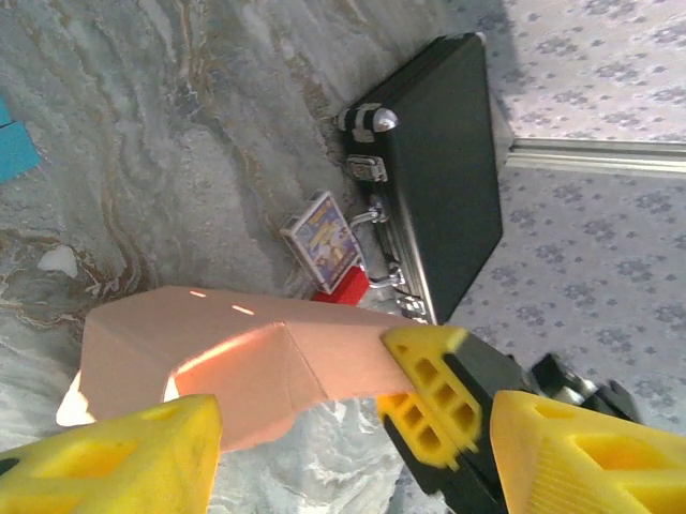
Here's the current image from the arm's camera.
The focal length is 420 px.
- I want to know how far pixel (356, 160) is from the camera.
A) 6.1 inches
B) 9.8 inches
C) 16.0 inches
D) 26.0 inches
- C
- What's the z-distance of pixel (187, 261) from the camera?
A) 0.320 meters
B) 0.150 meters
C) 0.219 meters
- A
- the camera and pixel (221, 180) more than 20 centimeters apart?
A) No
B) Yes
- B
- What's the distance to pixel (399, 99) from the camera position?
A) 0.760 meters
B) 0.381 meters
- B
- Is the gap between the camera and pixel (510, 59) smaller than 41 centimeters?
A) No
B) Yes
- A
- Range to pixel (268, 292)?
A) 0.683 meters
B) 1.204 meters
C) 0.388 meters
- C
